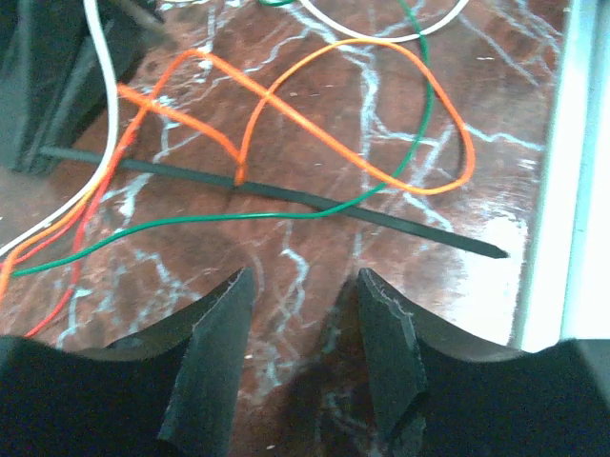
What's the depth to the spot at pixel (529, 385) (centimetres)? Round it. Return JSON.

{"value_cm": 4}

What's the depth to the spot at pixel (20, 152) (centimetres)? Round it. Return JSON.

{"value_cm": 16}

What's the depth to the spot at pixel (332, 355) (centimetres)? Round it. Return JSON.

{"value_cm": 14}

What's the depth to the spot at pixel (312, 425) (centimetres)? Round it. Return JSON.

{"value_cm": 13}

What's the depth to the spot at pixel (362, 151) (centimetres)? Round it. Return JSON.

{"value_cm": 17}

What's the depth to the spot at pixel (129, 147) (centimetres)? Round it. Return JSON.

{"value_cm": 18}

